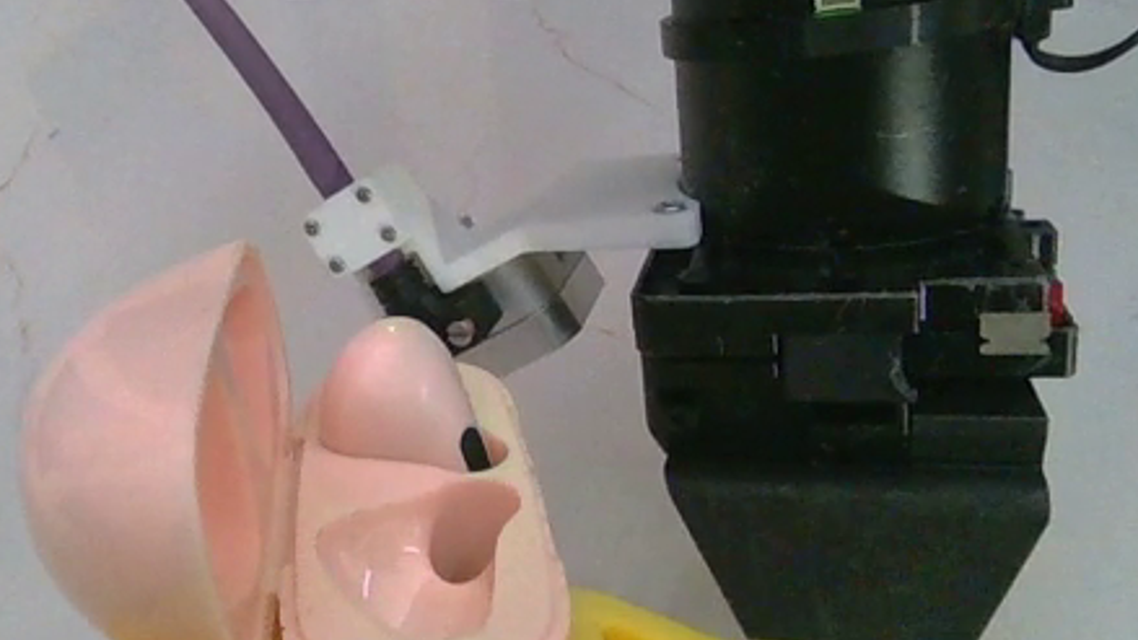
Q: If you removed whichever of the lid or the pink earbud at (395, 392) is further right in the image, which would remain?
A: The lid
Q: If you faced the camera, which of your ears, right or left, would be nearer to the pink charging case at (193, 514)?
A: Right
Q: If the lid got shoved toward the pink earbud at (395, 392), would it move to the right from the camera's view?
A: Yes
